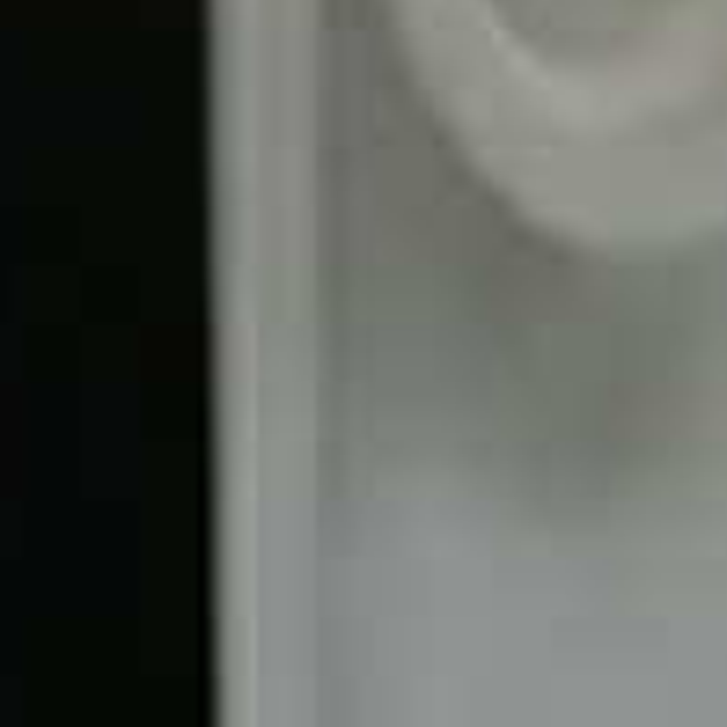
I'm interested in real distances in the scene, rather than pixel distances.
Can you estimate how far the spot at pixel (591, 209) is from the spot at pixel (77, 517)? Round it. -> Just about 5 centimeters.
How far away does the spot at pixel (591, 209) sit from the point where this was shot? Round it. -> That's 8 centimeters.
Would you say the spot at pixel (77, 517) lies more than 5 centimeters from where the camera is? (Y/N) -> Y
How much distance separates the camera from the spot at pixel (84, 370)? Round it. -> Approximately 10 centimeters.
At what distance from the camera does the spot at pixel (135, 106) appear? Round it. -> It's roughly 10 centimeters from the lens.
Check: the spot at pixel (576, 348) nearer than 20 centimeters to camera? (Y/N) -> Y
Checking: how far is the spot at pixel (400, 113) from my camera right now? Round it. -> I'd estimate 10 centimeters.
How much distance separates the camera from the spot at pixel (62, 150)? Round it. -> It's about 10 centimeters away.
